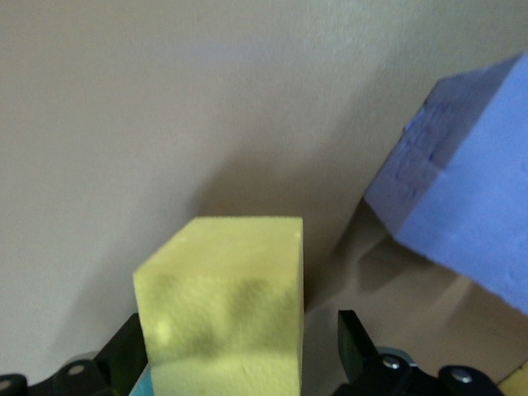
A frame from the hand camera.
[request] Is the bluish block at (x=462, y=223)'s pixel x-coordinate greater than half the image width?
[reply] yes
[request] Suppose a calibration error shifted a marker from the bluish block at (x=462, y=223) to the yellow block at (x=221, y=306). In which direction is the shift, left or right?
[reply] left
